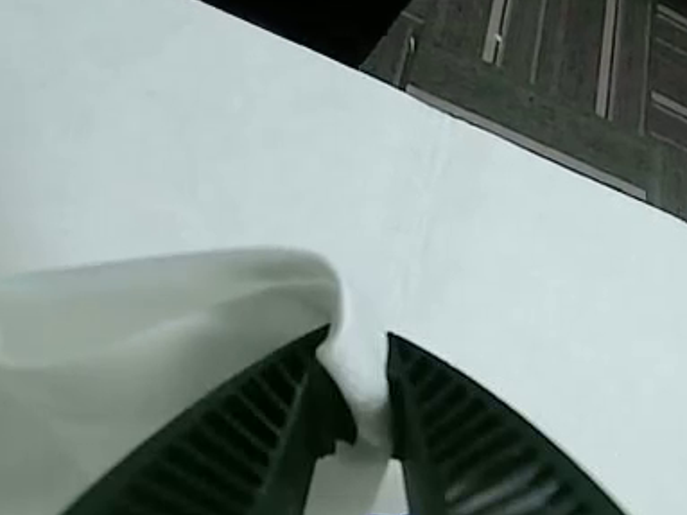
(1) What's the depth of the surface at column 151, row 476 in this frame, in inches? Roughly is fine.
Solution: 4 in
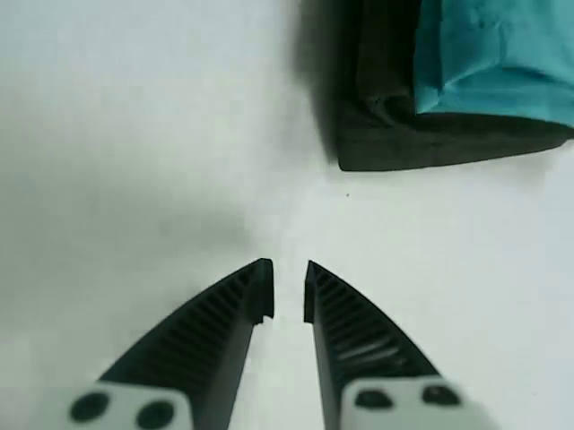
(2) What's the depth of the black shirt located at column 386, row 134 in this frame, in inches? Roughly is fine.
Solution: 6 in
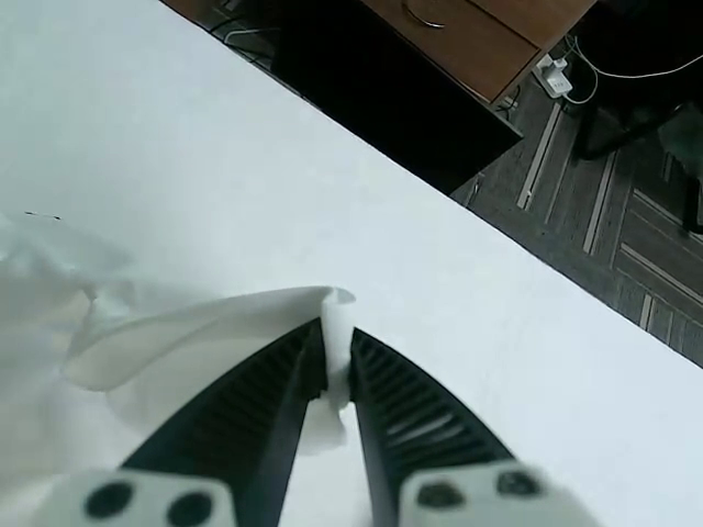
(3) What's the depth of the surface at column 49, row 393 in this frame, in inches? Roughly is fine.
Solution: 11 in
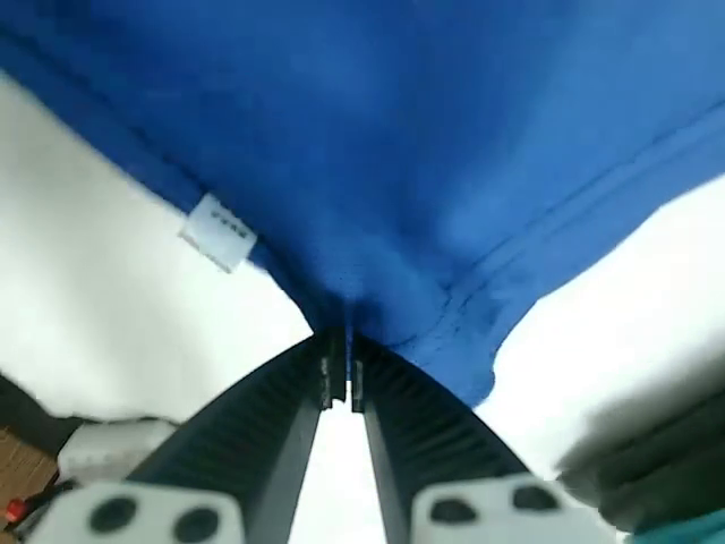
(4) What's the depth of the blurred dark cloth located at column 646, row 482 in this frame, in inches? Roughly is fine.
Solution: 8 in
